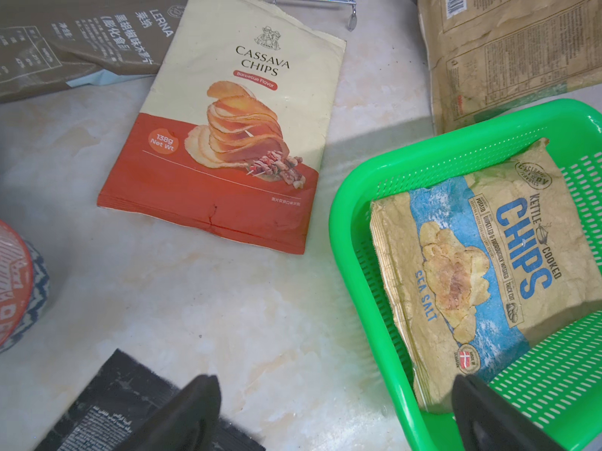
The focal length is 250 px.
The depth at the spot at (426, 347) is 23.1 cm.
When the spot at (414, 154) and the spot at (167, 142) are compared by distance to the camera, the closer is the spot at (414, 154).
The spot at (354, 194) sits 20.5 cm from the camera.
From the lens, the spot at (85, 15) is about 29.9 cm away.
The estimated depth of the spot at (491, 70) from the camera is 28.4 cm.
